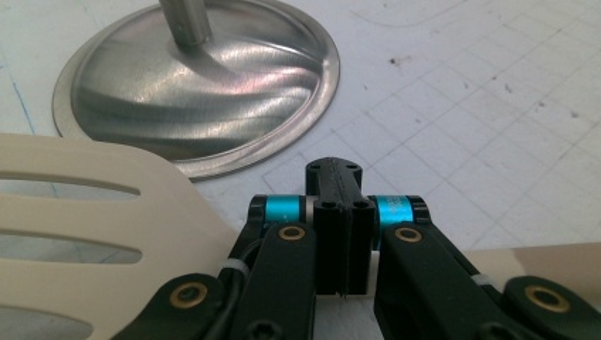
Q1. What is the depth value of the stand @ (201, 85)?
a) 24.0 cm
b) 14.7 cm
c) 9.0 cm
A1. b) 14.7 cm

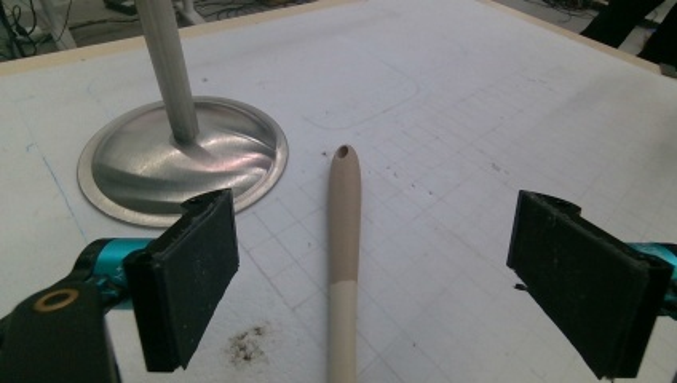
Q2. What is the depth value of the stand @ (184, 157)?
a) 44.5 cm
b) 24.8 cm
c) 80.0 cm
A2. b) 24.8 cm

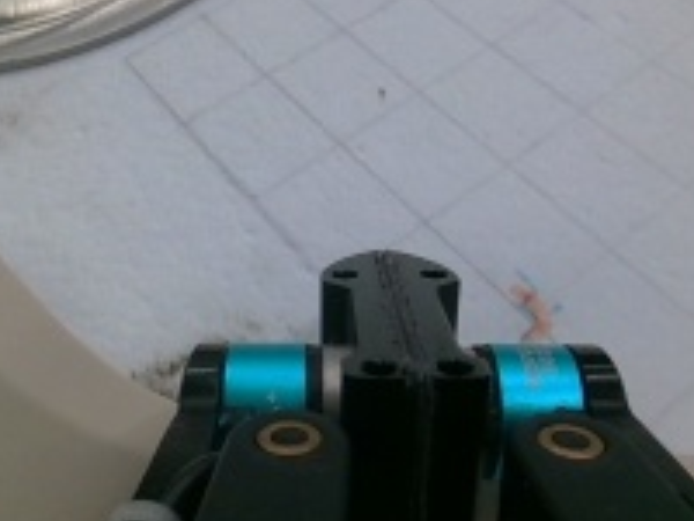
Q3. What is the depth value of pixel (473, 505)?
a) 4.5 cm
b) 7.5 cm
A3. b) 7.5 cm

